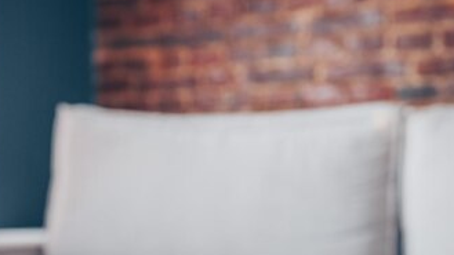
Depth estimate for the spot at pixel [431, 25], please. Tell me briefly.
301 centimetres, roughly.

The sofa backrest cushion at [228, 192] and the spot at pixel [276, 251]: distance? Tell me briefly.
Around 17 centimetres, point to point.

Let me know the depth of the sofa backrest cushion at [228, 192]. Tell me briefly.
Somewhere near 252 centimetres.

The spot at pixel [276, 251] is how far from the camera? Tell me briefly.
Depth: 245 centimetres.

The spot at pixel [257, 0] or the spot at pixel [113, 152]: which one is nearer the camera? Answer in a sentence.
It's the spot at pixel [113, 152].

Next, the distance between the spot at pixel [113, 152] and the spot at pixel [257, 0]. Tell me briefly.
Looks like 80 centimetres.

